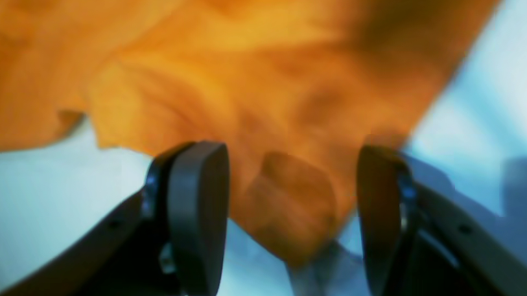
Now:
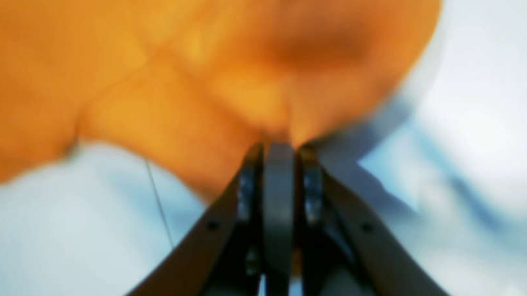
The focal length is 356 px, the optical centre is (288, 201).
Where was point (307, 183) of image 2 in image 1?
on the gripper
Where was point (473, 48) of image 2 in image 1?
out of view
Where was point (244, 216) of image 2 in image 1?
on the gripper
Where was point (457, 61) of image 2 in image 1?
out of view
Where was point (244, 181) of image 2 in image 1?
on the gripper
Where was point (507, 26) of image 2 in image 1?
out of view
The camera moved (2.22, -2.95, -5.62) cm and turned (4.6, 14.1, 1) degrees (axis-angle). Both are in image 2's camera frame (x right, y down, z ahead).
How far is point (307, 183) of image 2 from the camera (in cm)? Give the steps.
In image 1: it moves with the camera, so can't triangulate
Depth by eye ≈ 9.8 cm
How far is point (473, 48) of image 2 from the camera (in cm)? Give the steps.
In image 1: out of view, so can't triangulate
Depth by eye ≈ 13.2 cm
